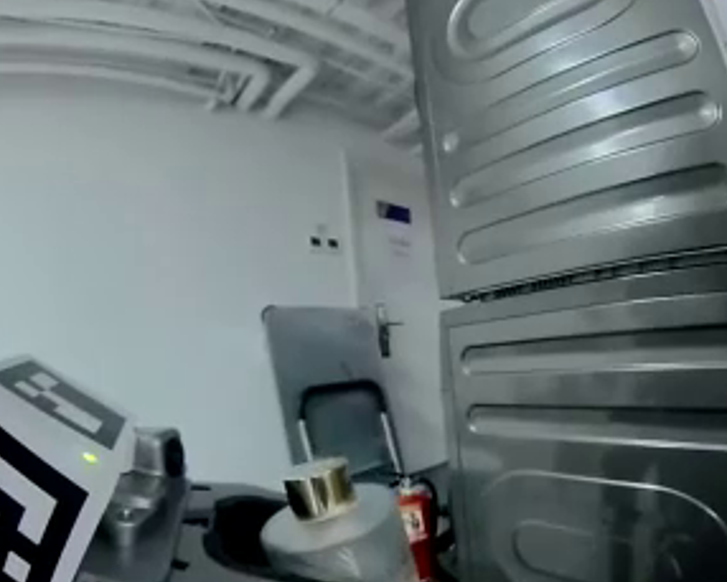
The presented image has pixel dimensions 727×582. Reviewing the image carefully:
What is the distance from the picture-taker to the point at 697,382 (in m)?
0.315

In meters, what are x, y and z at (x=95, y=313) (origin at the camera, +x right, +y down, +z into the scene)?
(-1.123, 0.039, 1.503)

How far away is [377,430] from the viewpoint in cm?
189.0

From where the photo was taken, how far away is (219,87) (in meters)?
1.952

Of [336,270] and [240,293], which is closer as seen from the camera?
[240,293]

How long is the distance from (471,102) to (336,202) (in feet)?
5.961

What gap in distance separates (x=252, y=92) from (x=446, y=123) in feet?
5.617

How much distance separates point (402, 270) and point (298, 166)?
902mm

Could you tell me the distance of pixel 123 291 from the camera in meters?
1.594

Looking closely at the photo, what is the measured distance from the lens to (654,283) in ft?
1.207

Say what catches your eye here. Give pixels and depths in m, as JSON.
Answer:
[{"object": "held bottle", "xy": [331, 524], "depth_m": 0.133}]

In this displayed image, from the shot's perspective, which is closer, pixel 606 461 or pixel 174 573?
pixel 174 573

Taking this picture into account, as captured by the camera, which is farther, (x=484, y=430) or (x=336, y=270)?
(x=336, y=270)

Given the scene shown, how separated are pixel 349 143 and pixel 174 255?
1324mm

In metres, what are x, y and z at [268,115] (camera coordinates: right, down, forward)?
(-0.536, -0.990, 2.188)

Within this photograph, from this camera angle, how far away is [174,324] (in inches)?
66.19

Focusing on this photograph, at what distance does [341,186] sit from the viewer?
241.7cm

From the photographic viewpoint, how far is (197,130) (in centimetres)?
196.5
